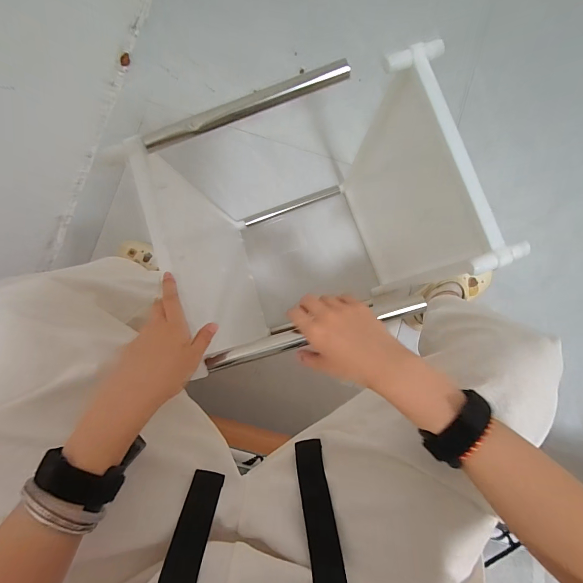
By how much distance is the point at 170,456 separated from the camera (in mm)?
358

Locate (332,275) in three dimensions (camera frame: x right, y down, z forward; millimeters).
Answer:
(104, -39, 831)

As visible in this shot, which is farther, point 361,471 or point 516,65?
point 516,65

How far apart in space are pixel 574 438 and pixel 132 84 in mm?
1491

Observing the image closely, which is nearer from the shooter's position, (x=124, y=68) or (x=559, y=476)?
(x=559, y=476)

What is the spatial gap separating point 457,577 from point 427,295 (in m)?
0.571

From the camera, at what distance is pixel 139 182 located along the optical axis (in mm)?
392

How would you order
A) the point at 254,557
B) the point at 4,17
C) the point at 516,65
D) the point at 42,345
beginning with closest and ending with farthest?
the point at 254,557 < the point at 42,345 < the point at 4,17 < the point at 516,65

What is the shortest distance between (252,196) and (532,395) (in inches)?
28.96

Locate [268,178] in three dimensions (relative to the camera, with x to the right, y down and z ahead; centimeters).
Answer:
(-6.2, -29.8, 86.5)

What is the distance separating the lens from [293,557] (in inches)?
11.86

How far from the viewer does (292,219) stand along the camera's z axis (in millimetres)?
830

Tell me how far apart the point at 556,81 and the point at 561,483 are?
1214 mm

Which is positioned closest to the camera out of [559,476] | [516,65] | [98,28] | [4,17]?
[559,476]

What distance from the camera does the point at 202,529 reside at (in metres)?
0.310

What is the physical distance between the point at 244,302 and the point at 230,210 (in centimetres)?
30.9

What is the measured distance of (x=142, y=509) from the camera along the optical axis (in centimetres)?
32.7

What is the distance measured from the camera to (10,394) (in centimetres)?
32.5

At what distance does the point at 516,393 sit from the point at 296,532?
0.886ft

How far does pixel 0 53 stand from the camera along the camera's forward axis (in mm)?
633

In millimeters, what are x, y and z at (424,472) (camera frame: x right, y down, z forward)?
(134, 183, 332)

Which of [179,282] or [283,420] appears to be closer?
[179,282]

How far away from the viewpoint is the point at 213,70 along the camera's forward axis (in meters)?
0.885
